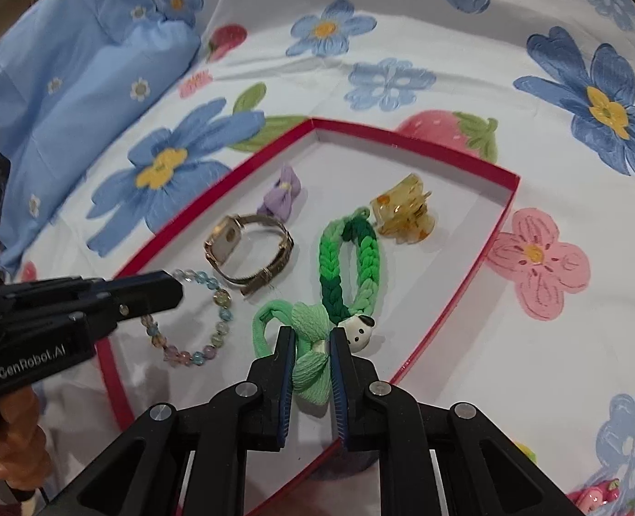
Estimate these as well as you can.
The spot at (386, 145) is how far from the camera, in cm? About 22.8 cm from the camera.
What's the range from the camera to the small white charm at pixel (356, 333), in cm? Roughly 13.4 cm.
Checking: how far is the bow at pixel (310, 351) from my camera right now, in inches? Roughly 4.9 in from the viewpoint.
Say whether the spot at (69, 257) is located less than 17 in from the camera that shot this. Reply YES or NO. YES
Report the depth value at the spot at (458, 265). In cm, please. The depth is 15.7 cm.
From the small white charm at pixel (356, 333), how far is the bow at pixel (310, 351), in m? That's roughly 0.025 m.
